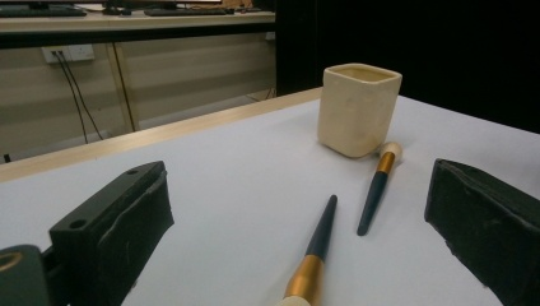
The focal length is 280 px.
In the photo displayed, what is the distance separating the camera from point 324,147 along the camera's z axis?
406mm

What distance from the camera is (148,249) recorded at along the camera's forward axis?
77 millimetres

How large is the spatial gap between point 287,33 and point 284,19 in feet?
0.21

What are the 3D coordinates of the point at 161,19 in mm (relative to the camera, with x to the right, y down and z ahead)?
(-404, -494, 1016)

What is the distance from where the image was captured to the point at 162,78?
1435 millimetres

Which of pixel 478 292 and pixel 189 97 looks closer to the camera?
pixel 478 292

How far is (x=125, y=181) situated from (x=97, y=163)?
12.90 inches

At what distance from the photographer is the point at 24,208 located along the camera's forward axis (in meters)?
0.28

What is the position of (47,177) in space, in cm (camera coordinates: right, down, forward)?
(-26.0, 2.8, 32.0)

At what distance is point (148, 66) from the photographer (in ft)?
4.49

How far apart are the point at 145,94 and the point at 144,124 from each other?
0.16 m

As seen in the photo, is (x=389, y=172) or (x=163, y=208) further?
(x=389, y=172)

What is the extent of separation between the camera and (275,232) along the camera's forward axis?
264mm

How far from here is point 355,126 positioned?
35.2cm

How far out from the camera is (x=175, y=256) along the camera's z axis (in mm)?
235

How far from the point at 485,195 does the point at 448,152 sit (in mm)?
398

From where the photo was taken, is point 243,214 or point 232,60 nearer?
point 243,214

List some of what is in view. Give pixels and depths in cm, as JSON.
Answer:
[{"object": "brush", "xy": [315, 251], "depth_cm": 22.3}]
